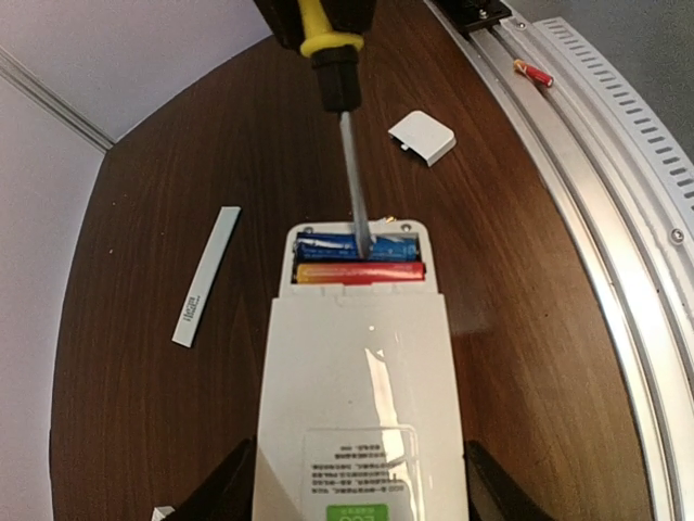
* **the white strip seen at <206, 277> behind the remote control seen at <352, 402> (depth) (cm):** 25.0
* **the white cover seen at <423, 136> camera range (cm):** 29.3
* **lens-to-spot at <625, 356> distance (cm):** 18.0
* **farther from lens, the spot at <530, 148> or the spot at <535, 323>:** spot at <530, 148>
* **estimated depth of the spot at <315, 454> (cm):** 8.4
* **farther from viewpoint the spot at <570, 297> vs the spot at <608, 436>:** spot at <570, 297>
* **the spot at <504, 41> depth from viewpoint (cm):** 31.4
